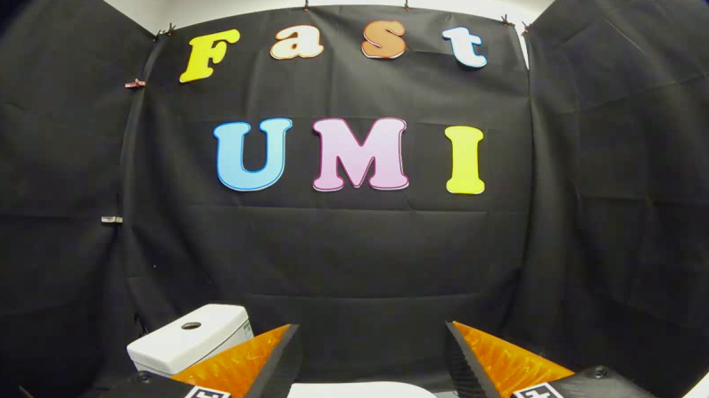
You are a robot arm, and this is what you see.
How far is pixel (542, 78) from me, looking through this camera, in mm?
about 1253 millimetres

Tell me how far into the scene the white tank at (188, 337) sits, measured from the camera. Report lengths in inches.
about 18.7 inches

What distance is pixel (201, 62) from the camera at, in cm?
about 132.1 centimetres

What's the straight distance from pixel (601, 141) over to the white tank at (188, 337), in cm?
about 152.5 centimetres

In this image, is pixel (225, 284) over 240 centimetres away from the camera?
no

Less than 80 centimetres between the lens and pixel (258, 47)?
no

